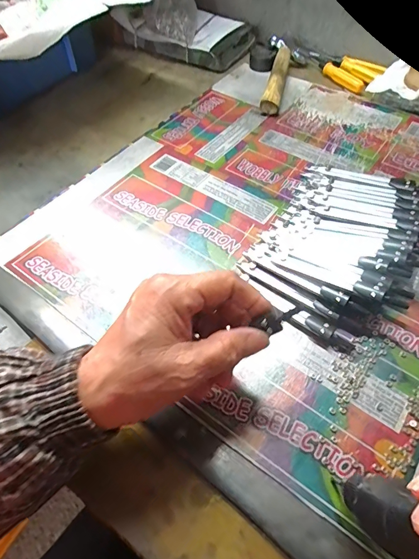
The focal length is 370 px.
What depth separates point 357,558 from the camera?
20.9 centimetres

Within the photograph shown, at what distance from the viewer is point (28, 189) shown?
16.02 inches

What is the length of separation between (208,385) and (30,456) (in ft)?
0.354

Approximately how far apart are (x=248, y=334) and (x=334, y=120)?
371 mm

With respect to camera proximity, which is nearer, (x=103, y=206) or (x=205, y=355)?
(x=205, y=355)

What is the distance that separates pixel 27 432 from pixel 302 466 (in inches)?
6.63

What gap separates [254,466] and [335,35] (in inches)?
22.93

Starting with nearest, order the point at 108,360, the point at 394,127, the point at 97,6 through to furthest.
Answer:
1. the point at 108,360
2. the point at 97,6
3. the point at 394,127

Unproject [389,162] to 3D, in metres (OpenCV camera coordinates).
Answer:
(0.205, -0.134, 0.421)

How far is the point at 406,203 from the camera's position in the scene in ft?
1.114

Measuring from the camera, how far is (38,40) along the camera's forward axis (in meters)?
0.371

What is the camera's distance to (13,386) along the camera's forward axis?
0.189 m

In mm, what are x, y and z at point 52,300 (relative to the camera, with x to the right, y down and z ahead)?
(-137, 19, 322)

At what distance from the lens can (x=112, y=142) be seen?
450 mm

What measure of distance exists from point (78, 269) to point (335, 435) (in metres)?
0.252

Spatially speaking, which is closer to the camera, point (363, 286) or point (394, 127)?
point (363, 286)

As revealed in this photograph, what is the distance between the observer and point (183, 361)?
0.196m

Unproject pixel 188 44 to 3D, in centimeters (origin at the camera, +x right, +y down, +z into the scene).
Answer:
(-3.1, -34.3, 53.9)

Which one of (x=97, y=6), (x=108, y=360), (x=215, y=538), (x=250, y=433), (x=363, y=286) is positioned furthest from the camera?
(x=97, y=6)

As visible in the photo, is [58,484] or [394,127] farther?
[394,127]

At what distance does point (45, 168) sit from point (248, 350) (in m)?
0.338

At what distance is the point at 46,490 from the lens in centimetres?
19.0

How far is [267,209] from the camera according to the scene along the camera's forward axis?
1.253 feet
